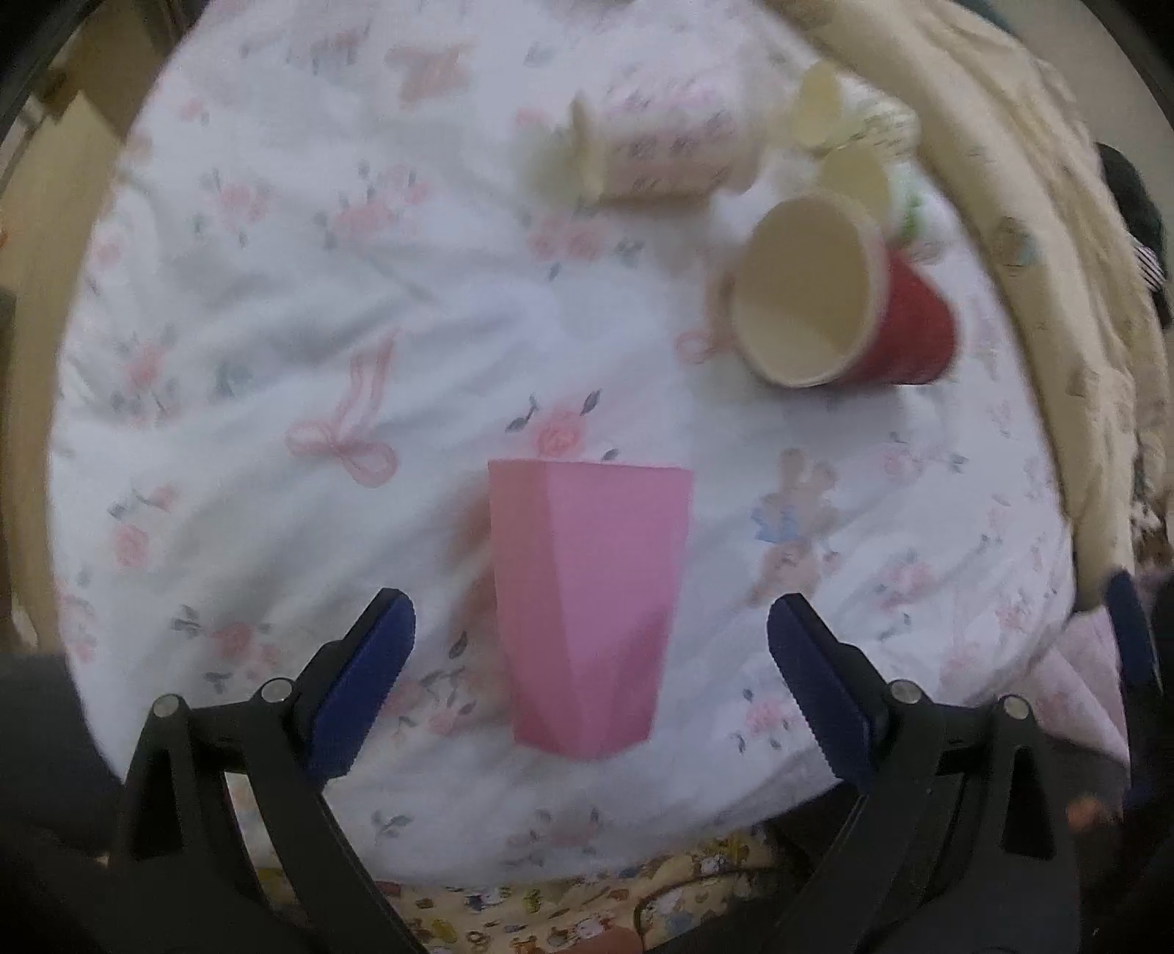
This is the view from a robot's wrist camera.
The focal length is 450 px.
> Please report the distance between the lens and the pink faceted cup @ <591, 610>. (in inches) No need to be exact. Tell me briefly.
Relative to the camera, the pink faceted cup @ <591, 610> sits at a depth of 5 inches.
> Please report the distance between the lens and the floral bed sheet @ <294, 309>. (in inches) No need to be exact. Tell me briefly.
Relative to the camera, the floral bed sheet @ <294, 309> sits at a depth of 6 inches.
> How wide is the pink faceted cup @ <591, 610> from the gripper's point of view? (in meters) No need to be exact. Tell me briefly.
In reality, the pink faceted cup @ <591, 610> is 0.05 meters wide.
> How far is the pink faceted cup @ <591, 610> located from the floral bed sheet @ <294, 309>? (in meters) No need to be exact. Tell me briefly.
Straight-line distance, the pink faceted cup @ <591, 610> to the floral bed sheet @ <294, 309>: 0.16 meters.
